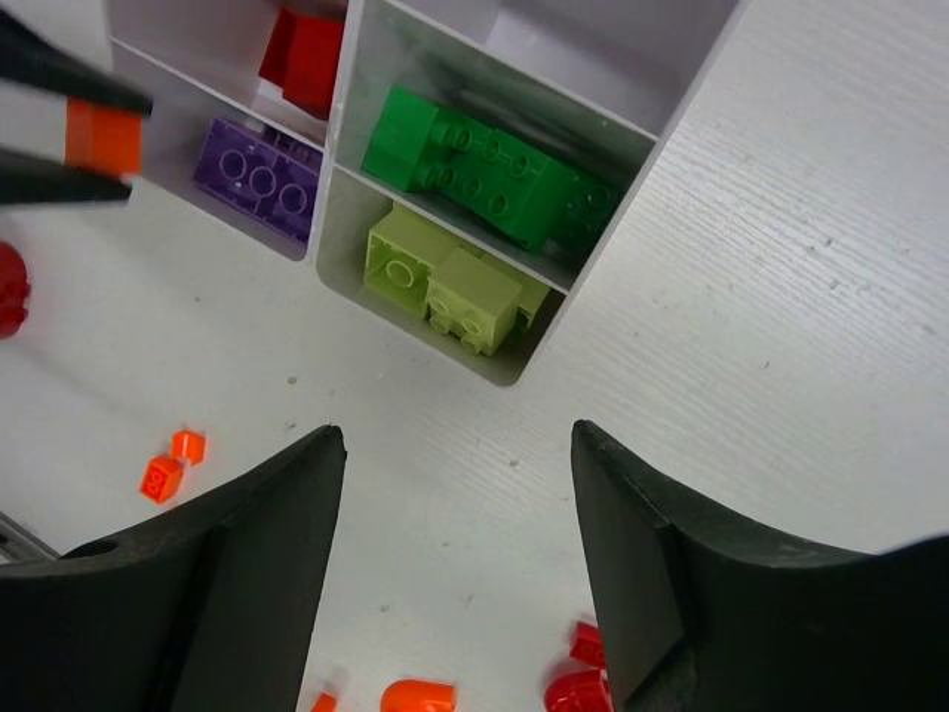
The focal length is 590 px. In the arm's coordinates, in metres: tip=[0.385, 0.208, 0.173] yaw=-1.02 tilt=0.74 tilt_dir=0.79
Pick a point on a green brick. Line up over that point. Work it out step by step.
Green brick: pixel (472, 297)
Spot straight below the gripper: (506, 378)
Error right in the image: about -0.013 m
Error up in the image: about 0.030 m
Image right, in the arm's axes = (cos(yaw), sin(yaw)) = (cos(-1.02), sin(-1.02)) = (0.523, -0.852)
Image up, in the arm's axes = (-sin(yaw), cos(yaw)) = (0.852, 0.523)
Move = error right * image right + error up * image up = -0.013 * (0.523, -0.852) + 0.030 * (0.852, 0.523) = (0.019, 0.027) m
Goal = tip + move = (0.385, 0.208) + (0.019, 0.027) = (0.404, 0.235) m
Distance to move = sqrt(0.019^2 + 0.027^2) = 0.033 m
Lined up already (within 0.02 m)? 0.033 >= 0.02, so no
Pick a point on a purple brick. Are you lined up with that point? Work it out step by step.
Purple brick: pixel (264, 174)
Spot straight below the gripper: (506, 378)
Error right in the image: about -0.111 m
Error up in the image: about 0.083 m
Image right, in the arm's axes = (cos(yaw), sin(yaw)) = (cos(-1.02), sin(-1.02)) = (0.523, -0.852)
Image up, in the arm's axes = (-sin(yaw), cos(yaw)) = (0.852, 0.523)
Move = error right * image right + error up * image up = -0.111 * (0.523, -0.852) + 0.083 * (0.852, 0.523) = (0.013, 0.138) m
Goal = tip + move = (0.385, 0.208) + (0.013, 0.138) = (0.398, 0.346) m
Distance to move = sqrt(0.013^2 + 0.138^2) = 0.139 m
Lined up (within 0.02 m)? 0.139 >= 0.02, so no
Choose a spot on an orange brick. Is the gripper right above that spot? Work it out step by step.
Orange brick: pixel (104, 137)
Spot straight below the gripper: (506, 378)
Error right in the image: about -0.122 m
Error up in the image: about 0.084 m
Image right, in the arm's axes = (cos(yaw), sin(yaw)) = (cos(-1.02), sin(-1.02)) = (0.523, -0.852)
Image up, in the arm's axes = (-sin(yaw), cos(yaw)) = (0.852, 0.523)
Move = error right * image right + error up * image up = -0.122 * (0.523, -0.852) + 0.084 * (0.852, 0.523) = (0.008, 0.148) m
Goal = tip + move = (0.385, 0.208) + (0.008, 0.148) = (0.393, 0.356) m
Distance to move = sqrt(0.008^2 + 0.148^2) = 0.148 m
Lined up (within 0.02 m)? 0.148 >= 0.02, so no
